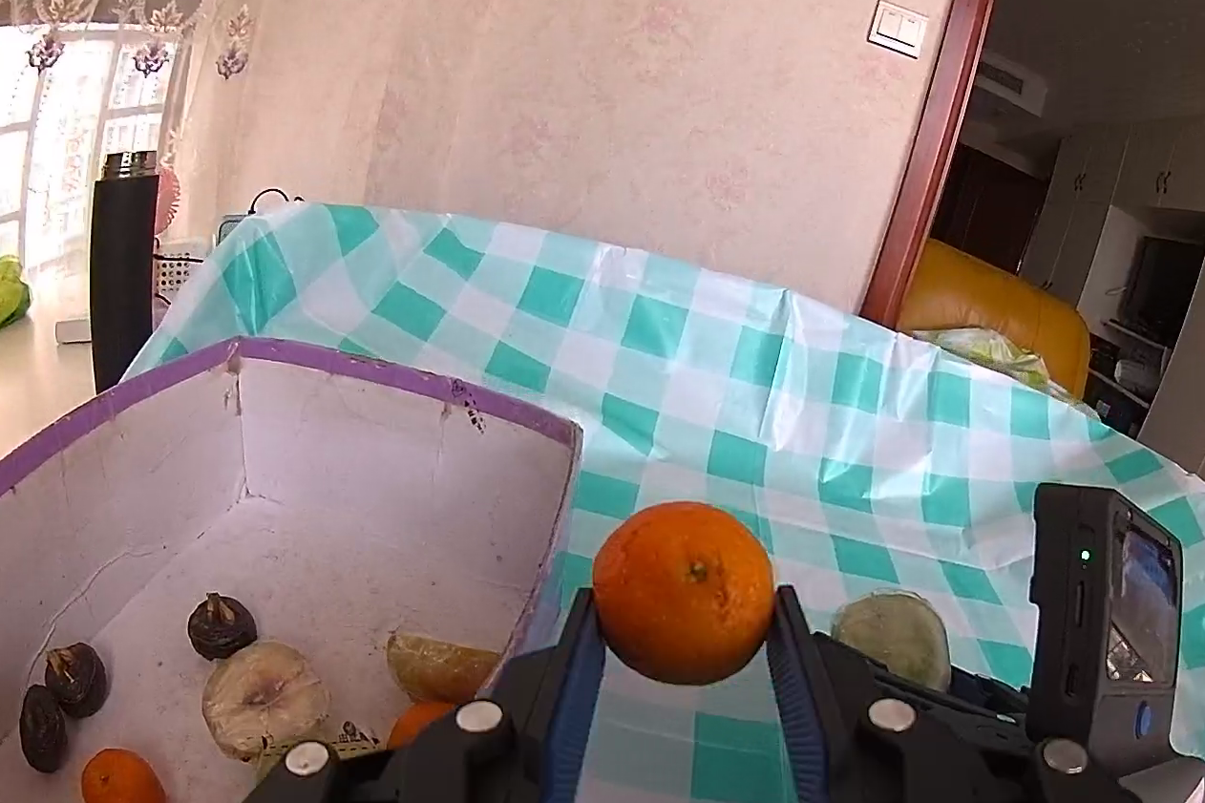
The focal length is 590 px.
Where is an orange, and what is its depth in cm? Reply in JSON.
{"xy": [683, 581], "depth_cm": 10.5}
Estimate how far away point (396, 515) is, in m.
0.330
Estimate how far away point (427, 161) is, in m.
0.845
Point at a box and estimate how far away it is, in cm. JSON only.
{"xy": [359, 498], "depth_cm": 32.7}
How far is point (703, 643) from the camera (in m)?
0.104
